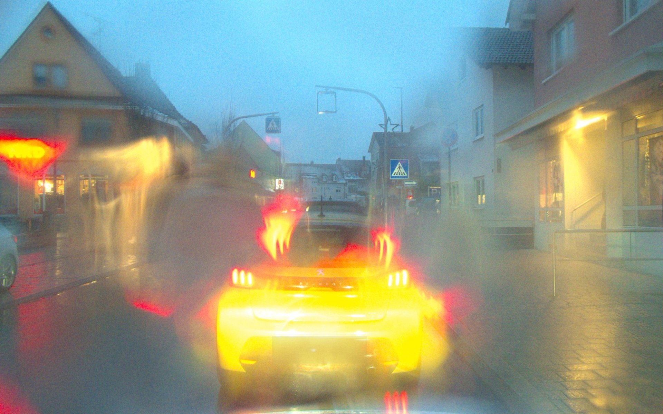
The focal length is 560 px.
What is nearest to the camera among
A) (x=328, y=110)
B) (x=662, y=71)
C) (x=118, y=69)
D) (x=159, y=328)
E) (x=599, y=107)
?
(x=159, y=328)

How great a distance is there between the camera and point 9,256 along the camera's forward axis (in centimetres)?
1009

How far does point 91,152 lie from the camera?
33843 mm

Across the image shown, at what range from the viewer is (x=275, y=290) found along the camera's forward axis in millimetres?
4224

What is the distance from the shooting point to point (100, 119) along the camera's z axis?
33967mm

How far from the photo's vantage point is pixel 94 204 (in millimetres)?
34131

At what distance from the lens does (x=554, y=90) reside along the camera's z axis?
1558 centimetres

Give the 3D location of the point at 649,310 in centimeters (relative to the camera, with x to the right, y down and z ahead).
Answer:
(402, 131, 719)

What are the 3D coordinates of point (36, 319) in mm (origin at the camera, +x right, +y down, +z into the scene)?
(-4225, 1563, 7845)

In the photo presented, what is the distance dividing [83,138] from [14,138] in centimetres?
498

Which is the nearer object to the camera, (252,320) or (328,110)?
(252,320)

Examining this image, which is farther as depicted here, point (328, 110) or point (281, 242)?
point (328, 110)

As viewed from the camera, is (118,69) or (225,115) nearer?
(118,69)

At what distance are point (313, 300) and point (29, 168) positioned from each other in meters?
34.4

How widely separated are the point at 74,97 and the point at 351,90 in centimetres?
2011

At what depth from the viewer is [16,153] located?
33.2 metres

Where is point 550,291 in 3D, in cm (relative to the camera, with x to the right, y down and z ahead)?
(343, 135, 895)

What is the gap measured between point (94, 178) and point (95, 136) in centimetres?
248

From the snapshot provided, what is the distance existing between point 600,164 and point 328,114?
11168 millimetres

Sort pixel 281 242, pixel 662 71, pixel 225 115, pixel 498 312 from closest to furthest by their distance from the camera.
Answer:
pixel 281 242 < pixel 498 312 < pixel 662 71 < pixel 225 115

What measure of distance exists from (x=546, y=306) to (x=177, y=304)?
214 inches

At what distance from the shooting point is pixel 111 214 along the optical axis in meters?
33.9

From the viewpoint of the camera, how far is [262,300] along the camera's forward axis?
168 inches
